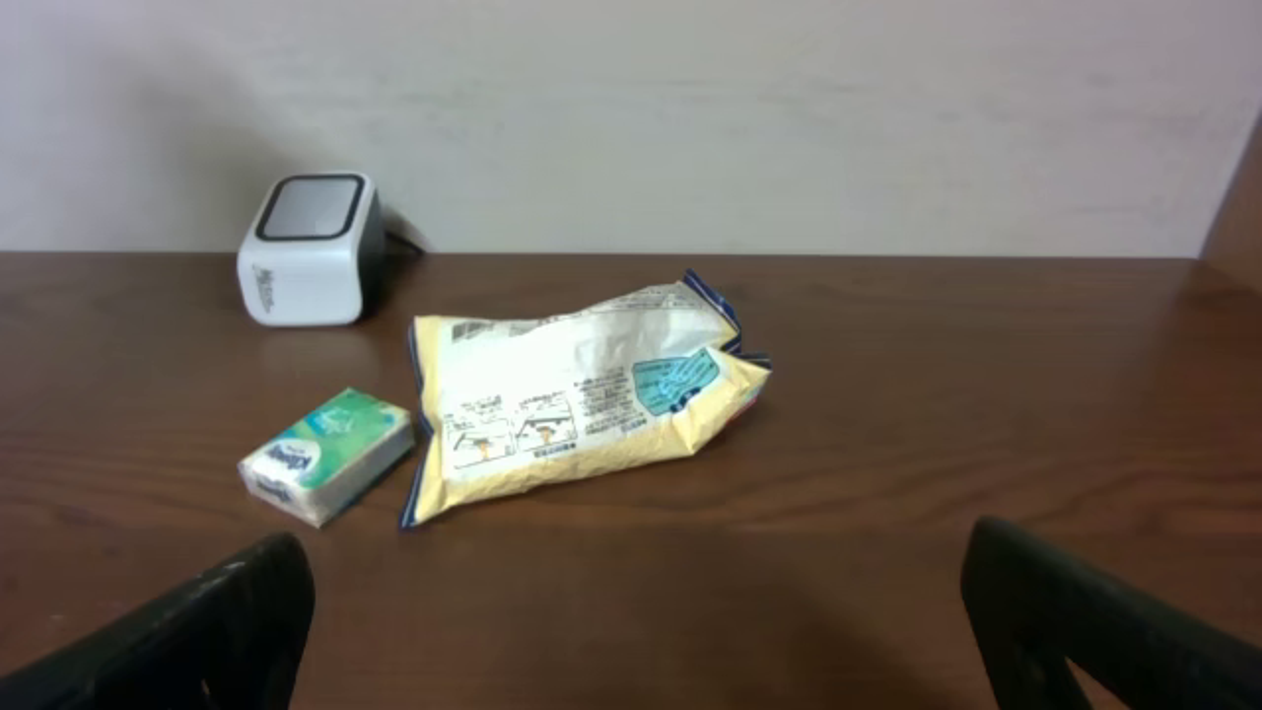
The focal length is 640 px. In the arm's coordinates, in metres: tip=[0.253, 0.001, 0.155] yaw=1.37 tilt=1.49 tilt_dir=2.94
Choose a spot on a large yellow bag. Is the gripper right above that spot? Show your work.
Large yellow bag: at (588, 393)
Where the gripper would land: below the picture
Offset right in the picture ~ -0.021 m
Offset up in the picture ~ 0.213 m
Picture right, in the arm's axes = (cos(yaw), sin(yaw)) = (cos(1.37), sin(1.37)) = (0.199, 0.980)
Picture up, in the arm's axes = (-sin(yaw), cos(yaw)) = (-0.980, 0.199)
Move = offset right * picture right + offset up * picture up = -0.021 * (0.199, 0.980) + 0.213 * (-0.980, 0.199) = (-0.213, 0.022) m
New position = tip + move = (0.253, 0.001) + (-0.213, 0.022) = (0.040, 0.023) m
Distance to move = sqrt((-0.213)**2 + 0.022**2) = 0.214 m
Lined up (within 0.02 m)? 0.214 >= 0.02, so no
